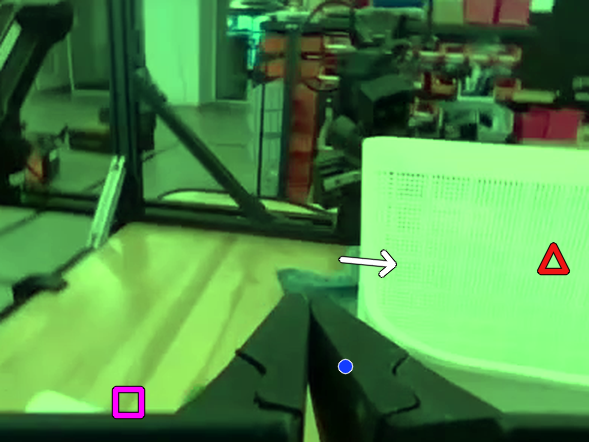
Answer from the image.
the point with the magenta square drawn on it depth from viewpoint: 392 mm
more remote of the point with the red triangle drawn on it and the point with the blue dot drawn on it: the point with the red triangle drawn on it
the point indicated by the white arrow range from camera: 411 mm
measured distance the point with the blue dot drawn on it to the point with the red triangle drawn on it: 382 mm
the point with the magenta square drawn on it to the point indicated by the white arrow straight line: 250 mm
